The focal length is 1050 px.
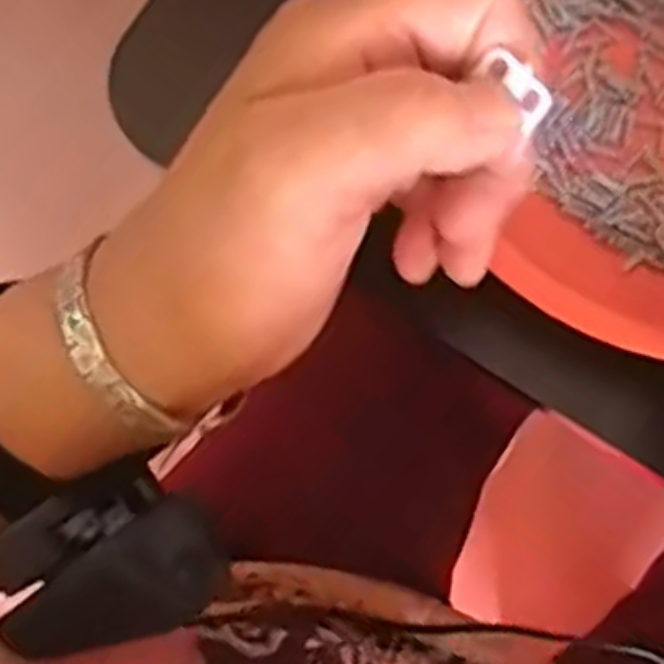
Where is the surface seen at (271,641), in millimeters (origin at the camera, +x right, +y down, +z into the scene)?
(-18, 96, 327)

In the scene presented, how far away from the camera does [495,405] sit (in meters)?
0.604

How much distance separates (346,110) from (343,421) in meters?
0.391

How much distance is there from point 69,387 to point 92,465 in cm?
2.2

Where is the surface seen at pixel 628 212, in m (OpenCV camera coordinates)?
(0.090, -0.036, 0.313)

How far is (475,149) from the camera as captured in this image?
228mm

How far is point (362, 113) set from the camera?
0.212m

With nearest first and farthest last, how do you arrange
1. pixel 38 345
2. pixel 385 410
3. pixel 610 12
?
pixel 38 345
pixel 610 12
pixel 385 410

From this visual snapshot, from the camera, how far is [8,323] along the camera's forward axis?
0.866ft

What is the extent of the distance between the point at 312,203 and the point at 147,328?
5.1 centimetres

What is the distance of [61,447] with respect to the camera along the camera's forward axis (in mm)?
269

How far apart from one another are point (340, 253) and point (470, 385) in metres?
0.385

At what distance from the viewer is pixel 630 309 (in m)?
0.299

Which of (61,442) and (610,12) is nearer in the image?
(61,442)

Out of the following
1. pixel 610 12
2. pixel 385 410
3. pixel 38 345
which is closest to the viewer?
pixel 38 345

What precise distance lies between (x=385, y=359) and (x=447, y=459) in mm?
69

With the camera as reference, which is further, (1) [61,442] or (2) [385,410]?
(2) [385,410]

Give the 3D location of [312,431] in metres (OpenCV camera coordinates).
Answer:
(-0.010, 0.056, 0.589)

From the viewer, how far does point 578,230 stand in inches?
12.25

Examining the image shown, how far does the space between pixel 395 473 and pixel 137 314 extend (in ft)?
1.252

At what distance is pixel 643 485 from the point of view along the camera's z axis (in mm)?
956

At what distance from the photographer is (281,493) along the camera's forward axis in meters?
0.588
